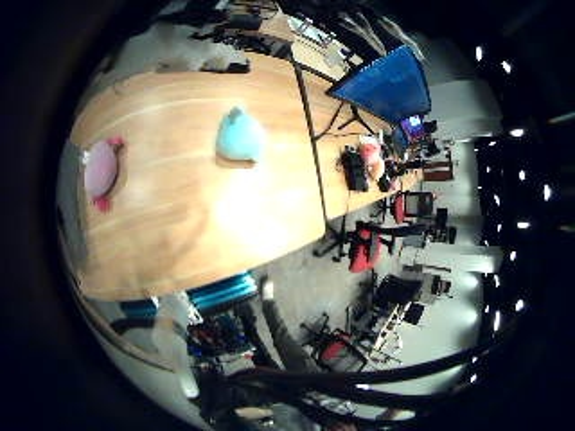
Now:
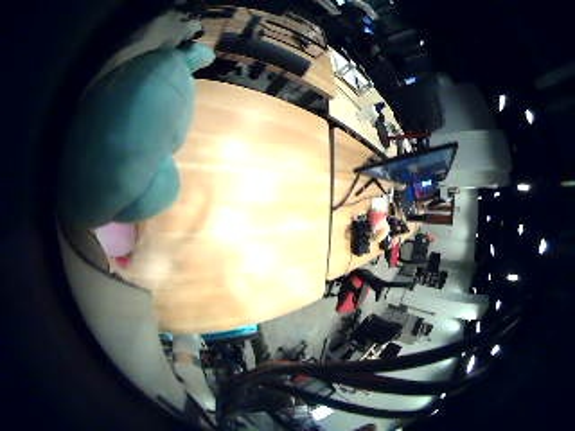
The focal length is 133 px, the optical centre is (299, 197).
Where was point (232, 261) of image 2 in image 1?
[205, 182]
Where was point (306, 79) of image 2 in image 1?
[263, 32]
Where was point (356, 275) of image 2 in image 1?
[363, 228]
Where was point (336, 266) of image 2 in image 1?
[334, 202]
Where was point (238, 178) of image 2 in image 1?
[206, 105]
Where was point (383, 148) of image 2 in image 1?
hidden
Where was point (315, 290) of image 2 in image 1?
[312, 223]
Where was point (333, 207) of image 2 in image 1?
[315, 137]
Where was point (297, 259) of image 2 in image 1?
[281, 182]
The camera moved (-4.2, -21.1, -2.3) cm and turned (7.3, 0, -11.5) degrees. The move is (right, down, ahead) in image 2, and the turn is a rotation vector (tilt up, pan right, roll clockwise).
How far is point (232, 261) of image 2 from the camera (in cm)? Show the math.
Match in image 1: (205, 182)
Lens distortion: too large to triangulate
Depth ~ 30.7 cm
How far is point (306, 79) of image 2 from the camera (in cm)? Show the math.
Match in image 1: (263, 32)
Lens distortion: too large to triangulate
Depth ~ 36.6 cm
